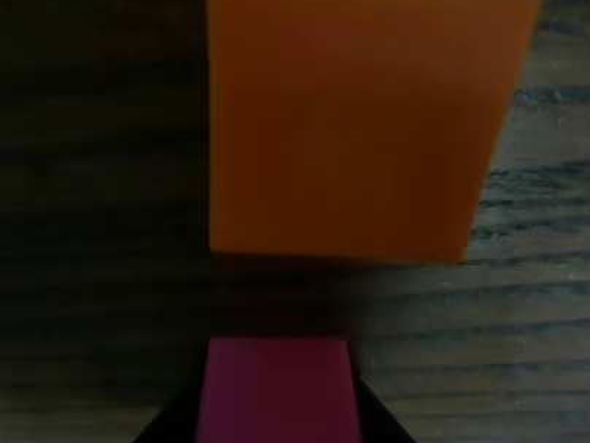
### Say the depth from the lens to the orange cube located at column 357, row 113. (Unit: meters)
It's roughly 0.041m from the lens.

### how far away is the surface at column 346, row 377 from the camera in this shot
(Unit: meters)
About 0.083m.

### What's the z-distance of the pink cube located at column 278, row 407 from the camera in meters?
I'd say 0.076m.

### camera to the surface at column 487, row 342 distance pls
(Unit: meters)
Approximately 0.092m.

